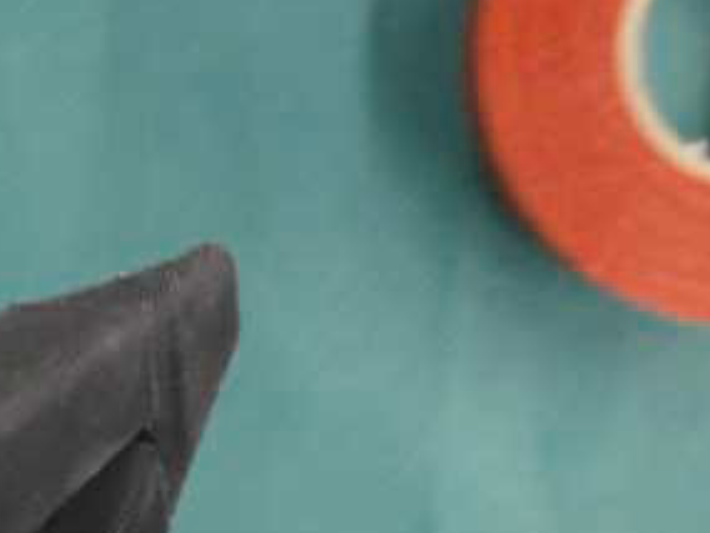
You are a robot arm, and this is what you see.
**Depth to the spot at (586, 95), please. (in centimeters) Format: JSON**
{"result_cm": 20.9}

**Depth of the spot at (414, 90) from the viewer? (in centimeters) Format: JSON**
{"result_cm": 22.4}

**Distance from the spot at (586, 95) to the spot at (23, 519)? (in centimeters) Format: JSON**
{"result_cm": 11.4}

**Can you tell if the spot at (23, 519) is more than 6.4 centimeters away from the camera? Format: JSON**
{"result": true}

